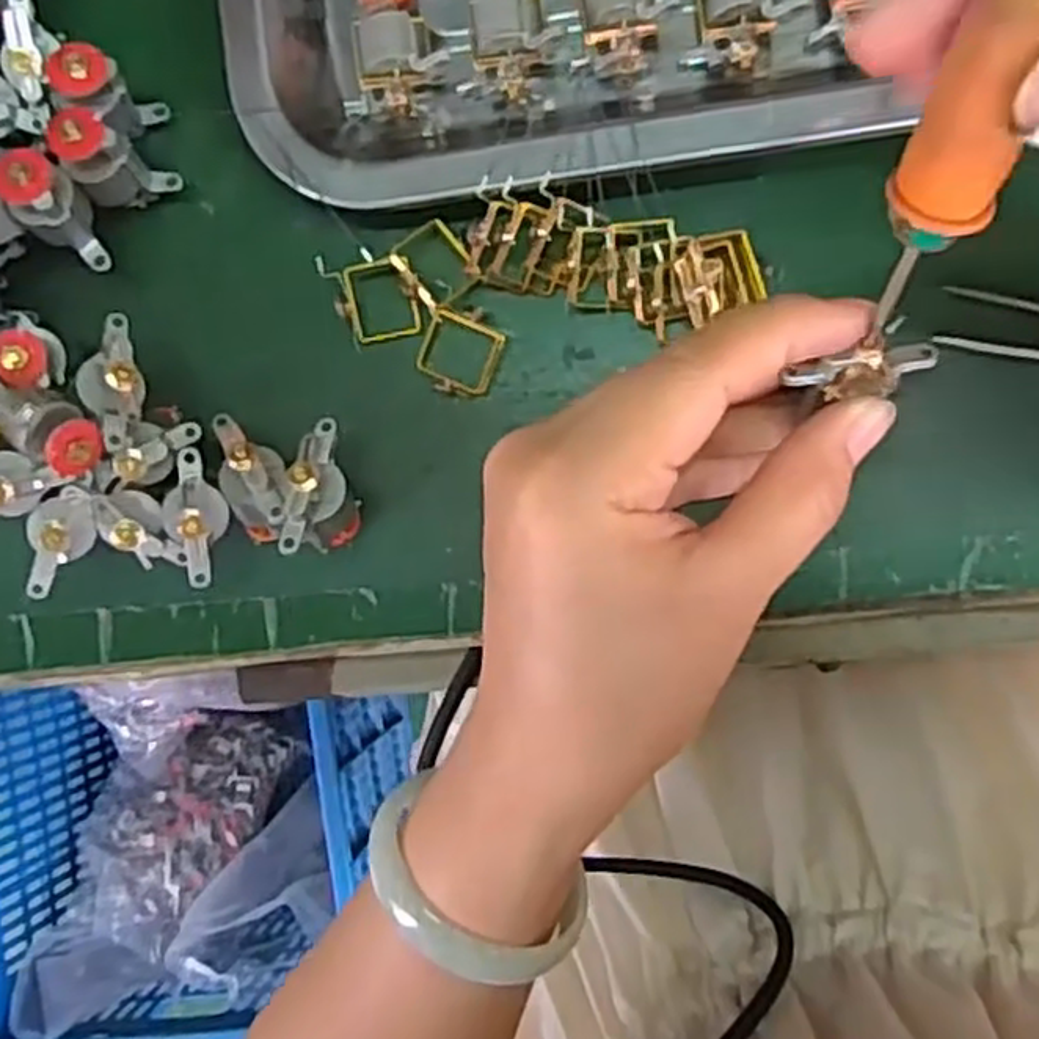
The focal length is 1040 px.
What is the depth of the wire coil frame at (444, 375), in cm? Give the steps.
Edges: (421, 341), (497, 372)
Physical size ≈ 2.2 cm
Apparent size = √((497 - 421)² + (372 - 341)²) = 82 px
Distance from the camera = focal length × physical size / apparent size = 1040 × 2.2 / 82 = 27.9 cm
